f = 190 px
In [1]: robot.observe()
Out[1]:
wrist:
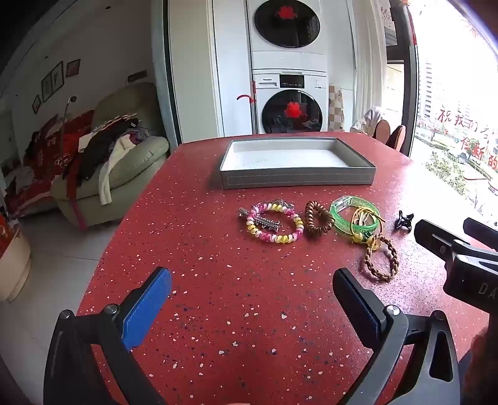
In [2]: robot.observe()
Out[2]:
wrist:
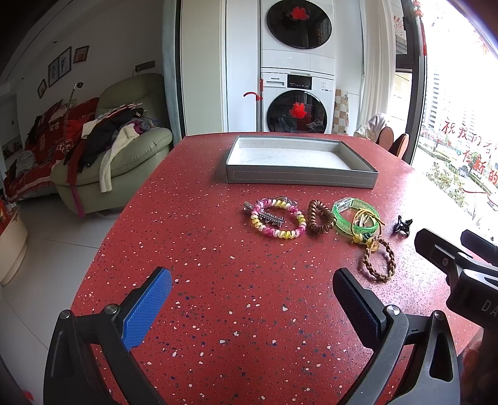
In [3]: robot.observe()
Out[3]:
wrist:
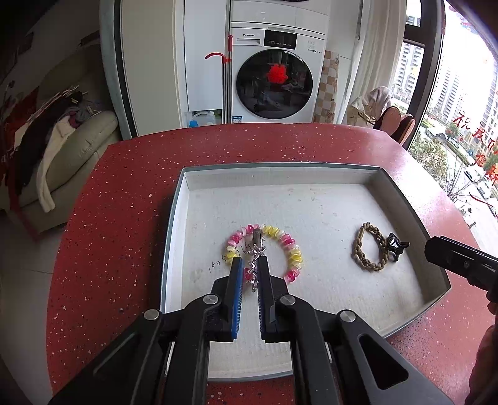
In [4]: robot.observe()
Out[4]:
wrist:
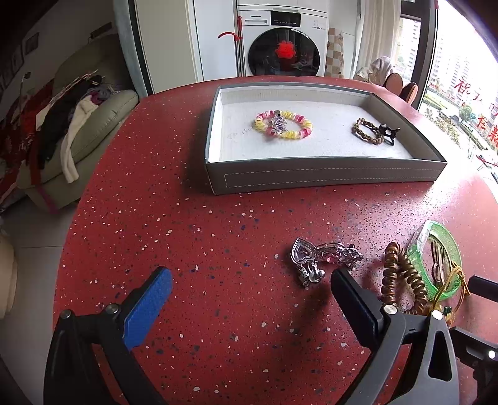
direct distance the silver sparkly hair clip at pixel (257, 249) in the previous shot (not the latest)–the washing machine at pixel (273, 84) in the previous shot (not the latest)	1.160 m
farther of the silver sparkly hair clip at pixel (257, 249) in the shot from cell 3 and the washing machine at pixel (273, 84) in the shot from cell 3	The washing machine
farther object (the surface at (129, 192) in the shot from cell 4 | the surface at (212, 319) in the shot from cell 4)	The surface at (129, 192) in the shot from cell 4
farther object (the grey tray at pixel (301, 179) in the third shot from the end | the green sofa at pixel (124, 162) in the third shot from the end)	The green sofa
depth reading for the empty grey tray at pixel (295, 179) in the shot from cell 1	0.313 m
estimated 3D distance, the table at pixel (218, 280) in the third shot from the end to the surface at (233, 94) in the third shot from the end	1.478 m
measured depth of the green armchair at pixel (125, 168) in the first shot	0.882 m
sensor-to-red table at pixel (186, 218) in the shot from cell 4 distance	0.152 m
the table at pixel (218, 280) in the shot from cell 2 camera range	0.180 m
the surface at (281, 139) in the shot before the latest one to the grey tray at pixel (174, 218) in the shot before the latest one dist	0.257 m
